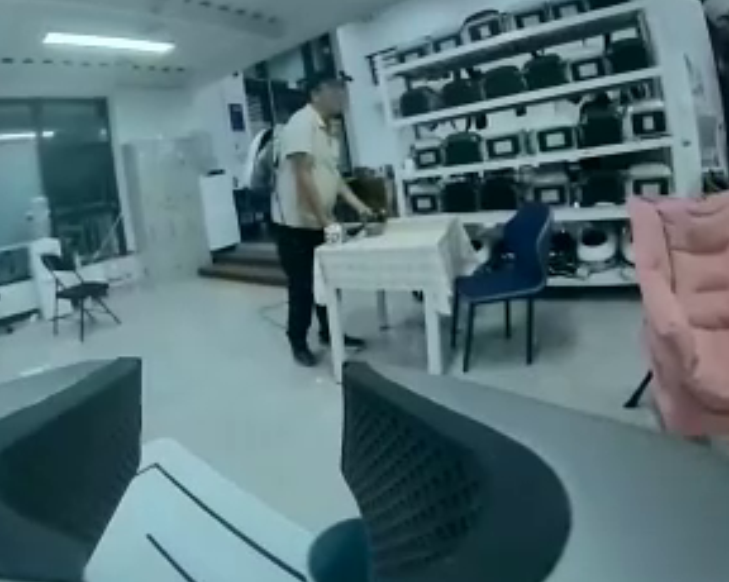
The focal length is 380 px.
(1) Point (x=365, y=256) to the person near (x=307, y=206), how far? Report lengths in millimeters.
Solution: 526 millimeters
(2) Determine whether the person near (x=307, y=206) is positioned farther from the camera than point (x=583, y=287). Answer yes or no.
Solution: no
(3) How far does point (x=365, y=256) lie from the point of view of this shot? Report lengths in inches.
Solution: 73.6 inches
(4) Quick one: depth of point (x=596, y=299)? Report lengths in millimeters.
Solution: 2736 millimeters
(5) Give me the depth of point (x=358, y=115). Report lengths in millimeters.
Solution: 7528 millimeters
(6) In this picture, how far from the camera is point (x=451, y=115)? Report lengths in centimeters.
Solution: 275.3 centimeters
